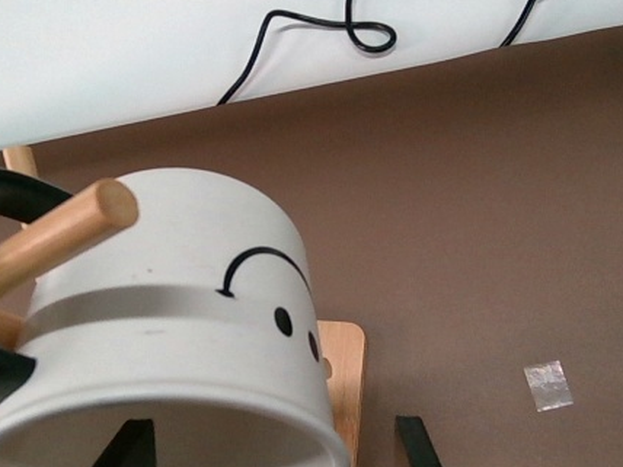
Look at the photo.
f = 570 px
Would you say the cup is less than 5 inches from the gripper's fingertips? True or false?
True.
